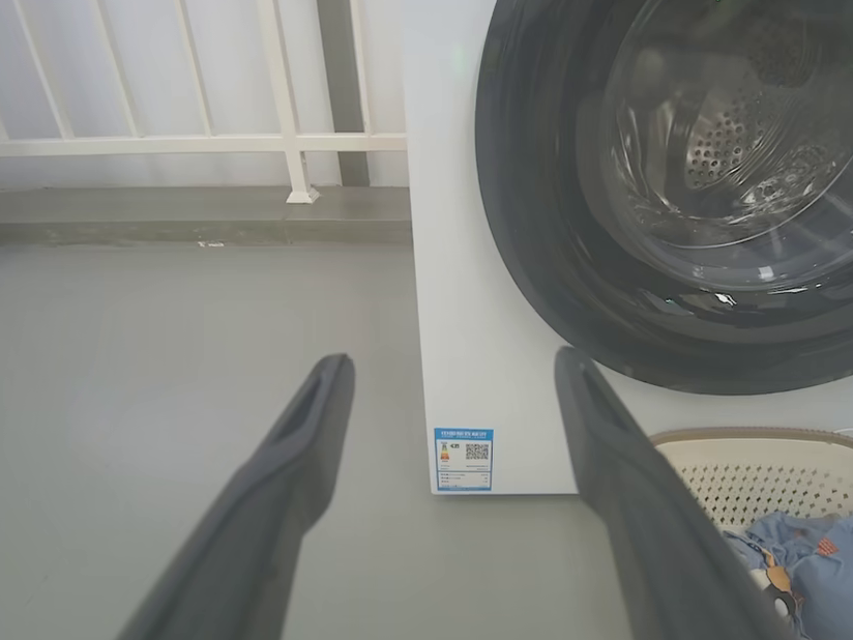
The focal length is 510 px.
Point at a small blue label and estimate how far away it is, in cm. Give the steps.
Pixel: (462, 446)
Opposite edges: (435, 459), (493, 459)
Size in the image = 493 − 435 = 58 px
Physical size ≈ 6.7 cm
Depth = focal length × physical size ÷ size in the image = 510 × 6.7 ÷ 58 = 58.9 cm
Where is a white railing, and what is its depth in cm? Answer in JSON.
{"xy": [291, 143], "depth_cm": 127.3}
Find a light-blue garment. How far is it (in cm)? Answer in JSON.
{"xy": [848, 581], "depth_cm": 46.2}
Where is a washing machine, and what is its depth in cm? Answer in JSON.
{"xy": [765, 115], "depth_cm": 43.3}
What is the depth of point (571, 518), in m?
0.626
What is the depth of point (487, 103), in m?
0.361
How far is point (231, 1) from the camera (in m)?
1.121
